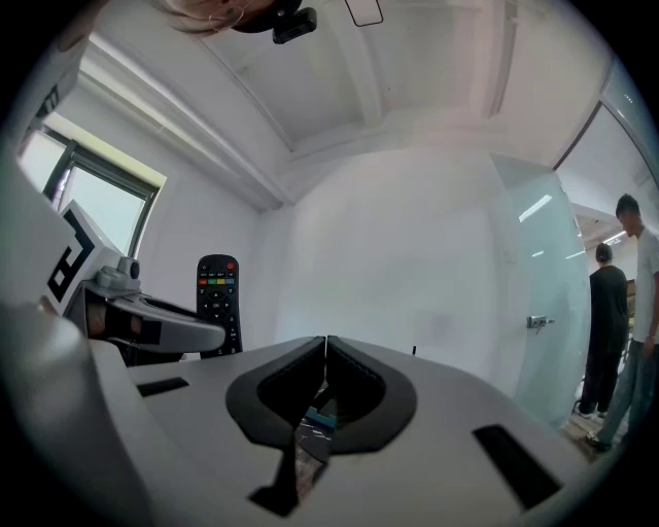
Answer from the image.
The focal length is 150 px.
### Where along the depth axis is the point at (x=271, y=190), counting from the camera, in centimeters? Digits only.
139.7

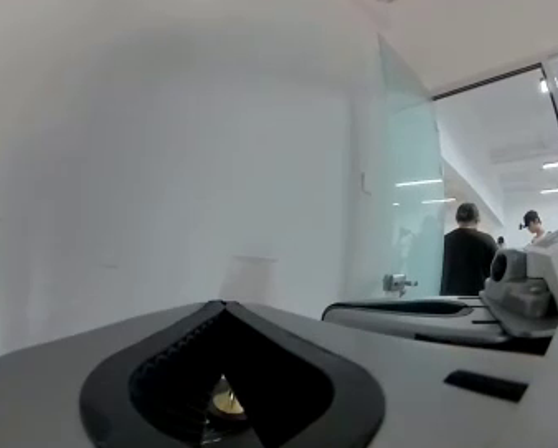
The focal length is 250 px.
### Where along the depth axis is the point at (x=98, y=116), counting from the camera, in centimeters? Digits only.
48.0

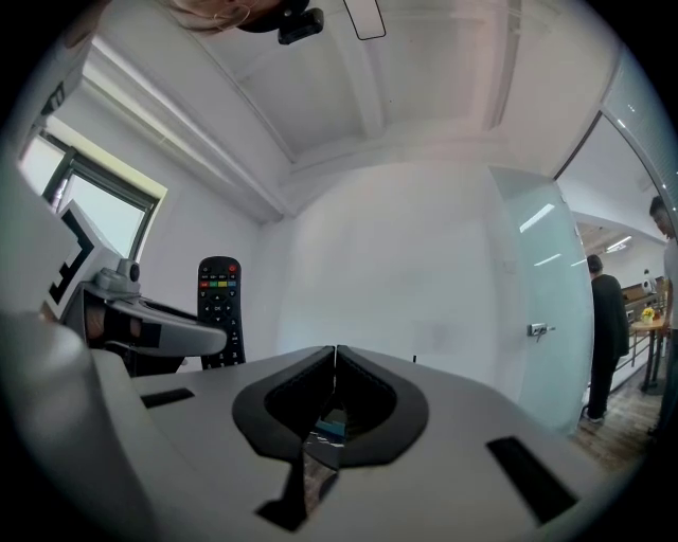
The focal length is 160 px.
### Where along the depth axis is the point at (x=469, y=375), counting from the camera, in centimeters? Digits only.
74.6

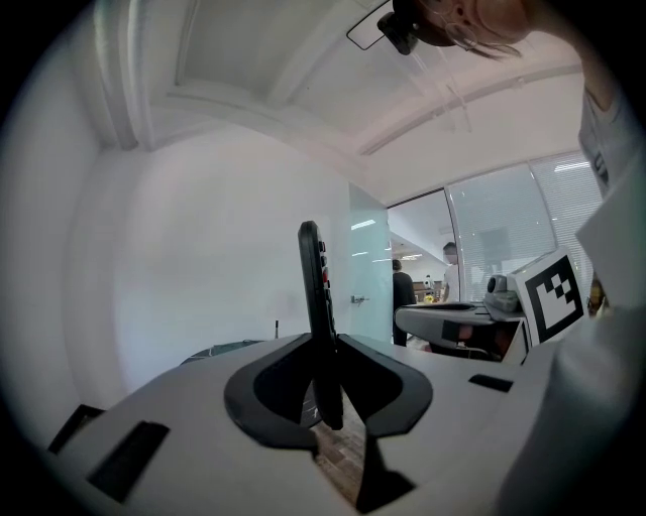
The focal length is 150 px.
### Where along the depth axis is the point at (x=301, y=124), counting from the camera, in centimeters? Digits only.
161.4

